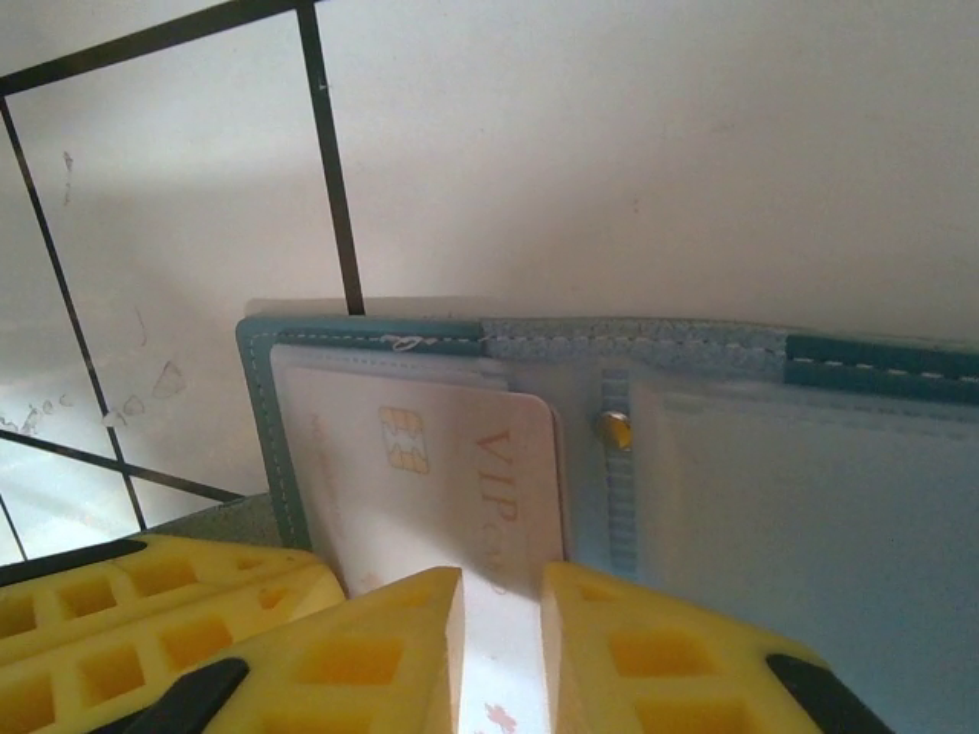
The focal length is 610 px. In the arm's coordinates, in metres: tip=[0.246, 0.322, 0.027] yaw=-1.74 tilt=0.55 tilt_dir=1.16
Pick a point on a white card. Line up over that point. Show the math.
White card: at (422, 474)
Where the gripper would land: (518, 577)
Error right in the image ≈ -0.018 m
Error up in the image ≈ 0.014 m
Image right, in the arm's axes = (cos(yaw), sin(yaw)) = (cos(-1.74), sin(-1.74)) = (-0.168, -0.986)
Image up, in the arm's axes = (-sin(yaw), cos(yaw)) = (0.986, -0.168)
Move = error right · image right + error up · image up = -0.018 · (-0.168, -0.986) + 0.014 · (0.986, -0.168) = (0.017, 0.015) m
Goal = tip + move = (0.246, 0.322) + (0.017, 0.015) = (0.263, 0.337) m
Length of the move = √(0.017² + 0.015²) = 0.023 m
Lined up to begin with (within 0.02 m)? 0.023 ≥ 0.02, so no
